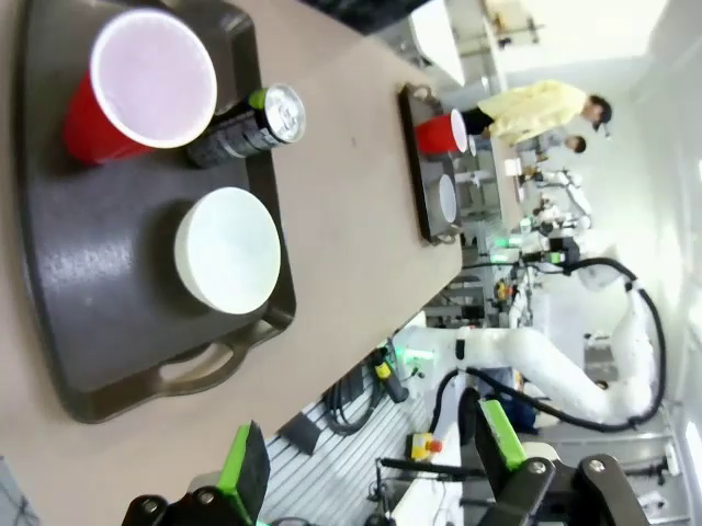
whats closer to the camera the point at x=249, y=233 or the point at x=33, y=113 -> The point at x=33, y=113.
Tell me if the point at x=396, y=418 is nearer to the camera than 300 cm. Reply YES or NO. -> YES.
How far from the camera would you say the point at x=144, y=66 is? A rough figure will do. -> About 25 cm.
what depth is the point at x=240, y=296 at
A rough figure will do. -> About 35 cm.
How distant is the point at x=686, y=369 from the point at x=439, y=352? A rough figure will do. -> About 369 cm.
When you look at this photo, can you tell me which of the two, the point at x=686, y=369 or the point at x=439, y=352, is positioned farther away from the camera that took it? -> The point at x=686, y=369.
